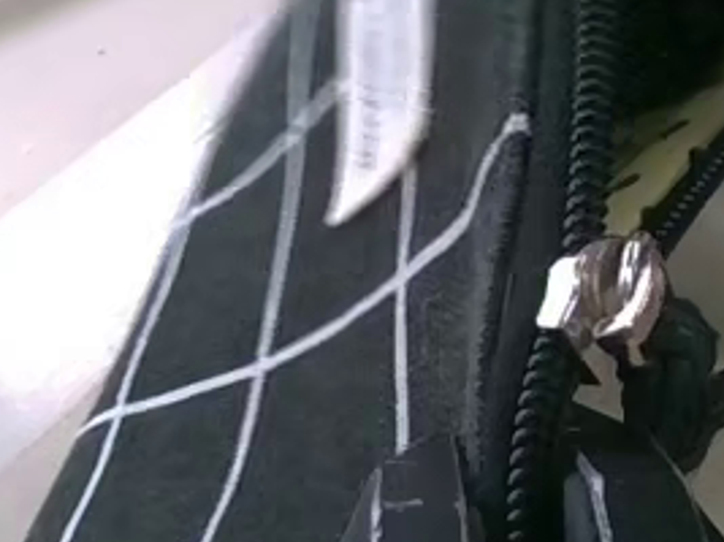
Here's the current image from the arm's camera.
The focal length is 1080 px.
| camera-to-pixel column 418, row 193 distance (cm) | 13.4 |
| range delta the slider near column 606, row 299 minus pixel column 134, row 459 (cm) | -8.5 |
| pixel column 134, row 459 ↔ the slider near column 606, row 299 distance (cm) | 10.5 |
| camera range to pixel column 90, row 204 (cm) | 25.4 |
